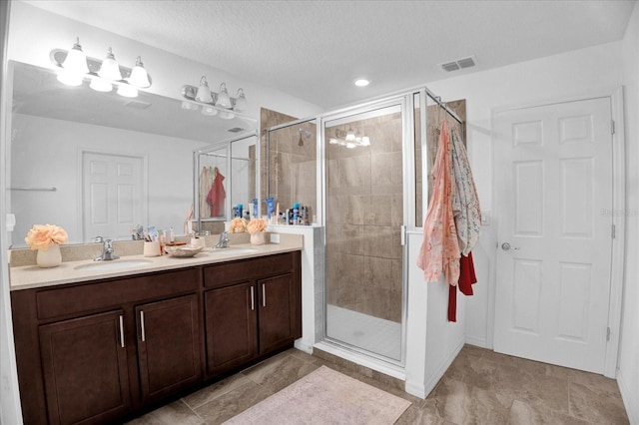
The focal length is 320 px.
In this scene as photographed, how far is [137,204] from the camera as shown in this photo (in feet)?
7.53

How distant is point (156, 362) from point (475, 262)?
2.59m

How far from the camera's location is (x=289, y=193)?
10.0 feet

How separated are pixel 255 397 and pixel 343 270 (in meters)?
1.14

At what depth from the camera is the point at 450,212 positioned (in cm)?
207

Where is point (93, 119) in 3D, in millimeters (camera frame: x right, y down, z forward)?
(-1501, -619, 2104)

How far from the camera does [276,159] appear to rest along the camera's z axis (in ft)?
10.2

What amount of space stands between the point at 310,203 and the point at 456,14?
174 centimetres

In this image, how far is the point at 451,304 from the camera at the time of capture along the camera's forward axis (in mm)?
2312

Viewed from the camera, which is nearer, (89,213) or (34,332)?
(34,332)

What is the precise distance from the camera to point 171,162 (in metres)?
2.46

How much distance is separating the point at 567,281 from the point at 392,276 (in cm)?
140

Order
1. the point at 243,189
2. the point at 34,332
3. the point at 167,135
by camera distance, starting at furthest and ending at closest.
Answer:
the point at 243,189
the point at 167,135
the point at 34,332

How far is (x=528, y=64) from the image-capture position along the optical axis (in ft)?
8.60

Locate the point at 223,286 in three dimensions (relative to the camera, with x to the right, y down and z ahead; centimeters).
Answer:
(-67, 52, 221)

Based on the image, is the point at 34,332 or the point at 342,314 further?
the point at 342,314

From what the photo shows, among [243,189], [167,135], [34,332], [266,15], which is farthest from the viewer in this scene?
[243,189]

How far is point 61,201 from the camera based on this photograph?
198 cm

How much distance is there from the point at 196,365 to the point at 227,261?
0.69 m

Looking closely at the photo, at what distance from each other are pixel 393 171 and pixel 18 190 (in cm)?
235

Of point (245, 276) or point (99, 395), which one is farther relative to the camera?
point (245, 276)

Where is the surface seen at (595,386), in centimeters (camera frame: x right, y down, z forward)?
(192, 121, 221)

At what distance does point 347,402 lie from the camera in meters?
2.04
